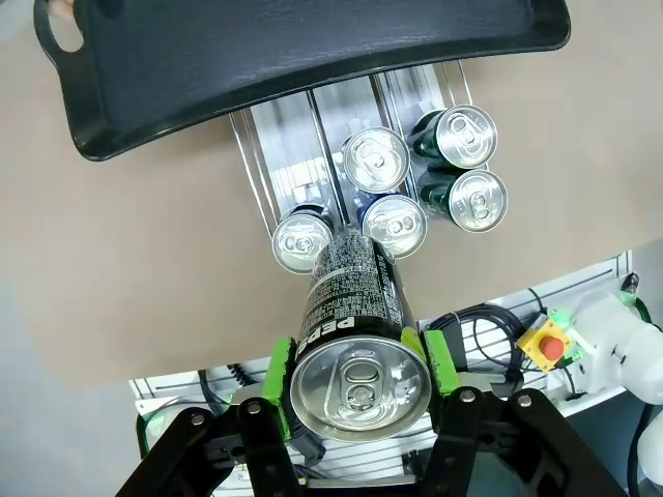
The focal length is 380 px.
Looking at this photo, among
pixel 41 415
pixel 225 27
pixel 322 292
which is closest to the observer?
pixel 322 292

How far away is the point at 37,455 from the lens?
155.0 cm

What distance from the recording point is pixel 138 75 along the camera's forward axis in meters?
0.248

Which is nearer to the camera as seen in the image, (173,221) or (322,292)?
(322,292)

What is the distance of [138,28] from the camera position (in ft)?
0.782

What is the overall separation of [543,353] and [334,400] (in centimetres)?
54.3

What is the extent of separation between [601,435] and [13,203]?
1.198 meters

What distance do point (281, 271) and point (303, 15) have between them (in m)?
0.293

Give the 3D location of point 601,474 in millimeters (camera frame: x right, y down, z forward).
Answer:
(68, 56, 65)

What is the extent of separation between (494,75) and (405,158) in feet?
0.752

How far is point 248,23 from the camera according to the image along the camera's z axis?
244mm

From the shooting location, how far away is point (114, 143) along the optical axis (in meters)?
0.250

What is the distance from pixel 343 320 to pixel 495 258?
14.80 inches

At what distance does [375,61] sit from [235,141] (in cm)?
23.0

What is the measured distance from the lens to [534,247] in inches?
17.35

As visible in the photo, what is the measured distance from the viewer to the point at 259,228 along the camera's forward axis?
17.33 inches

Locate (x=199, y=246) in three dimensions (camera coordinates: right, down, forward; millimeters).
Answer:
(-163, -7, 447)

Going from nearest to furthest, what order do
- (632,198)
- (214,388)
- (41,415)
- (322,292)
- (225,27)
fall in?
(322,292)
(225,27)
(632,198)
(214,388)
(41,415)

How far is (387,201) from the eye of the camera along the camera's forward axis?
28.8 cm

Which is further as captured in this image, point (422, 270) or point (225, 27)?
point (422, 270)

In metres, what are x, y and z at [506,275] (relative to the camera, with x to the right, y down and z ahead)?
(0.226, 0.030, 0.450)

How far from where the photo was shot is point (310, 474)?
66.9 centimetres

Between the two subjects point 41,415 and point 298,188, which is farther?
point 41,415
